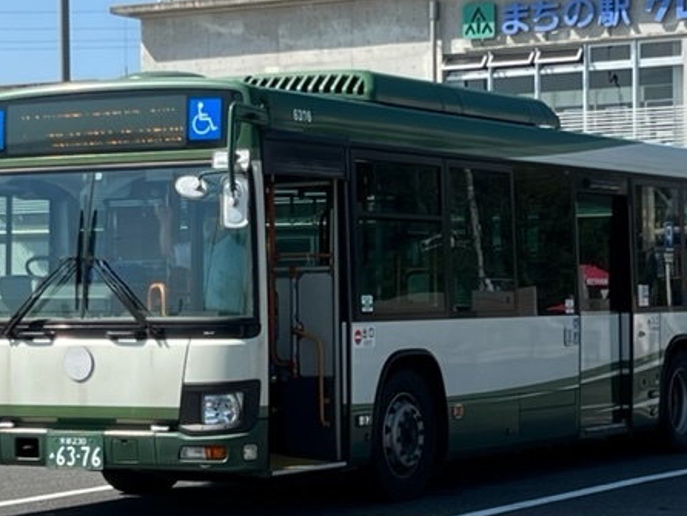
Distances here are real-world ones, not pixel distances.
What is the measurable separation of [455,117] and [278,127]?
2649mm

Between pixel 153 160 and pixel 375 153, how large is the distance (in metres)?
1.88

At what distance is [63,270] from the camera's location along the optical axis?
45.1 ft

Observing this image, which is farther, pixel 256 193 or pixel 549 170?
pixel 549 170

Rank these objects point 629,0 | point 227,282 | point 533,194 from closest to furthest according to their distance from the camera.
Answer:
point 227,282 < point 533,194 < point 629,0

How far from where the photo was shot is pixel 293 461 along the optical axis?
45.8 ft

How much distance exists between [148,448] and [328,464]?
1.40 metres

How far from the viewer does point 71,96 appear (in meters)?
14.1

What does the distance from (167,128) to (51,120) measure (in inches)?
39.8

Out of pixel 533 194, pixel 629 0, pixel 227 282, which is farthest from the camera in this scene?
pixel 629 0

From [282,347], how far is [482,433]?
8.19 ft

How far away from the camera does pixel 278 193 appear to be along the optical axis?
14350mm

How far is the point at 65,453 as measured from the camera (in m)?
13.6

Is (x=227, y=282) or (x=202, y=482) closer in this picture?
(x=227, y=282)

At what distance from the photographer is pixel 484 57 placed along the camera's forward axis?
45.6 meters

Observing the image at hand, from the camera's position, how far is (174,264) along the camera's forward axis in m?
13.4

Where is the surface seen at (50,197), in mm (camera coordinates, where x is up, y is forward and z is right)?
(419, 14024, -2047)

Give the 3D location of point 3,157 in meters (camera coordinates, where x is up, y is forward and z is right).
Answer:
(0.71, 14.29, -2.41)

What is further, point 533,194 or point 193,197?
point 533,194

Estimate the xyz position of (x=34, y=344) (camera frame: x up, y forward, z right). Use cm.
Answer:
(-59, 1377, -212)

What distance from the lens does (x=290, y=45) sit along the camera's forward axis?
4762 cm

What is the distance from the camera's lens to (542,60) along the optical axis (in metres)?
44.8

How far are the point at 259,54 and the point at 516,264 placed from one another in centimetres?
3200
